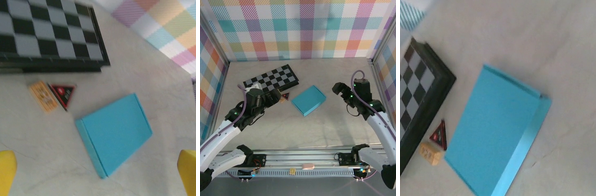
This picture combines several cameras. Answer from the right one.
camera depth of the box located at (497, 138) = 0.329 m.
